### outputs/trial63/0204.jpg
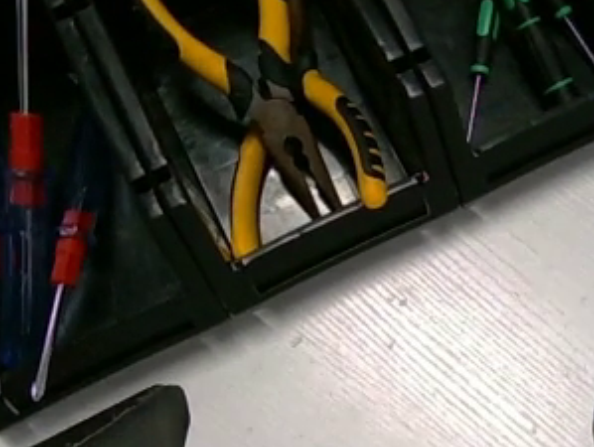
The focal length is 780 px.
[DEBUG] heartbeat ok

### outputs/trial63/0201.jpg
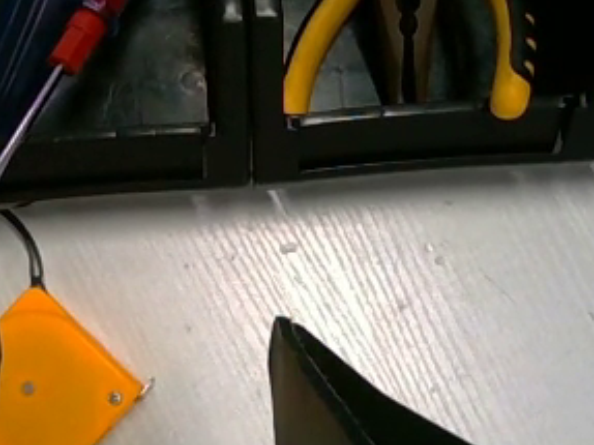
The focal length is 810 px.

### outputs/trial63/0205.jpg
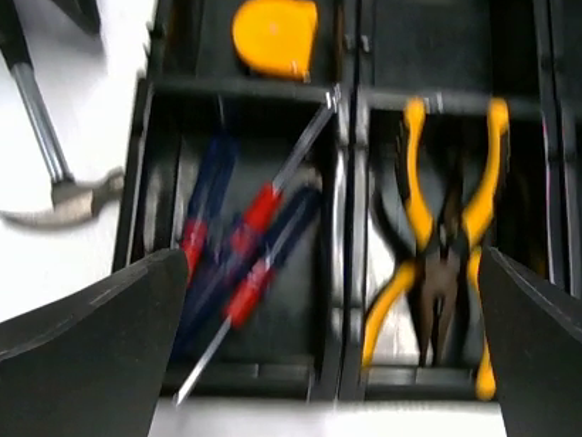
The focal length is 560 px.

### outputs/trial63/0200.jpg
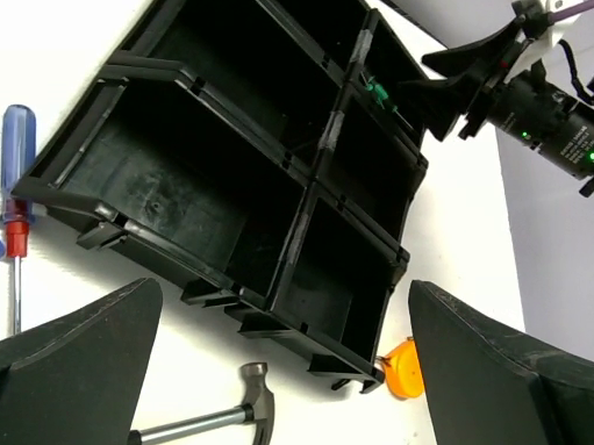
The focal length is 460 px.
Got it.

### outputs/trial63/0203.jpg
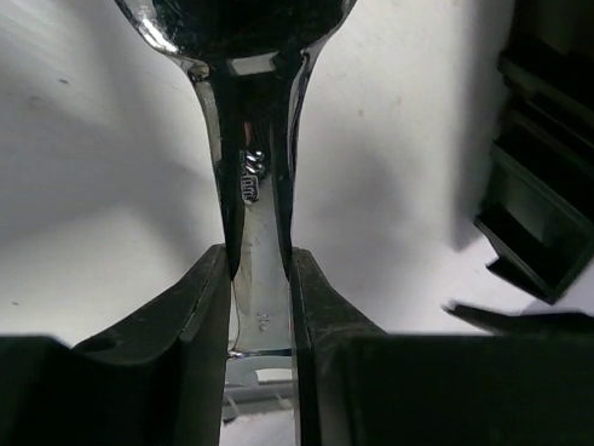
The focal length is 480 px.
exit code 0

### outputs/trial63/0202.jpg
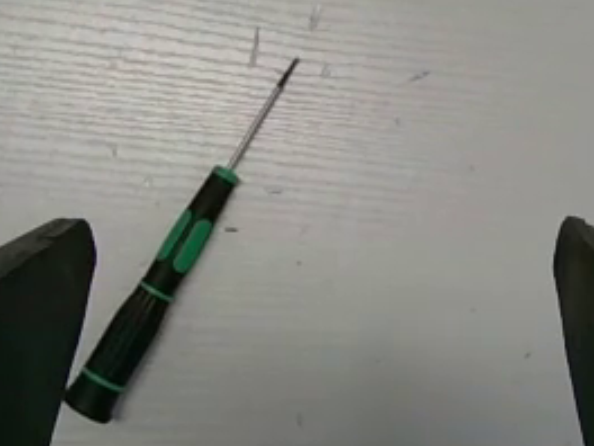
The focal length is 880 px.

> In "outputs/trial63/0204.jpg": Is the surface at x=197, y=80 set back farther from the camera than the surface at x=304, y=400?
Yes
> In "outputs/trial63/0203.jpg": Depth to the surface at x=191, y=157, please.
Around 6.4 inches
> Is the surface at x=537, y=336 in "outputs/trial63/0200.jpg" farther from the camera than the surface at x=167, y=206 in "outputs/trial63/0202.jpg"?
Yes
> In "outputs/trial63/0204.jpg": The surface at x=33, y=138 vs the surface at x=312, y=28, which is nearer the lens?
The surface at x=33, y=138
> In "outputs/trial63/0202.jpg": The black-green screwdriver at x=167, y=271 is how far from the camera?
Around 12.7 inches
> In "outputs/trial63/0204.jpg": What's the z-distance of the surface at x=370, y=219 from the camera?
Around 14.4 inches
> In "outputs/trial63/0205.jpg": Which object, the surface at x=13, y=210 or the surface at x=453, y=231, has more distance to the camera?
The surface at x=13, y=210
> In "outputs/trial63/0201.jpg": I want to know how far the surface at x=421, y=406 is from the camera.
Around 11.9 inches
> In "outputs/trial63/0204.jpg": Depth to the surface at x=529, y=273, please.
Around 15.1 inches
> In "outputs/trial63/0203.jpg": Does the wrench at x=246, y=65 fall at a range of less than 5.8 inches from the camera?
Yes
